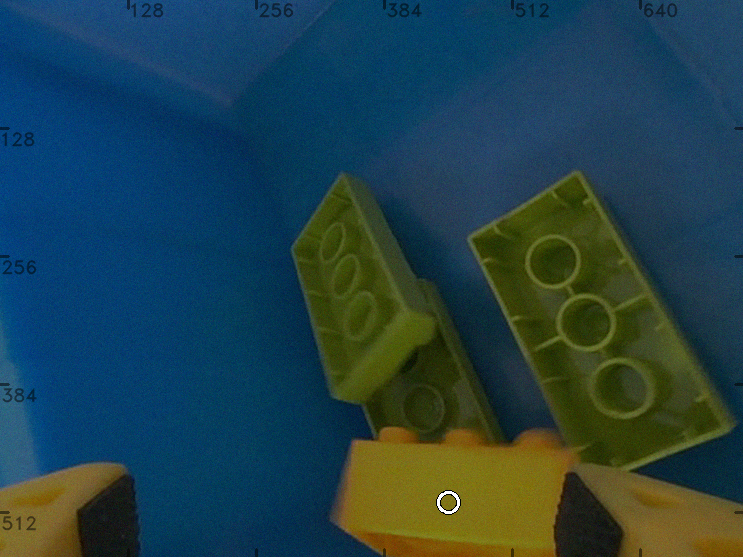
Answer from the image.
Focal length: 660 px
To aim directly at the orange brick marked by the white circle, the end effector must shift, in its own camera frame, down.
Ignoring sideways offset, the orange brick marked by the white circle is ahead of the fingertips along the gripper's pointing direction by 3.0 cm.
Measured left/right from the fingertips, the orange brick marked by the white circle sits 2.1 cm right.
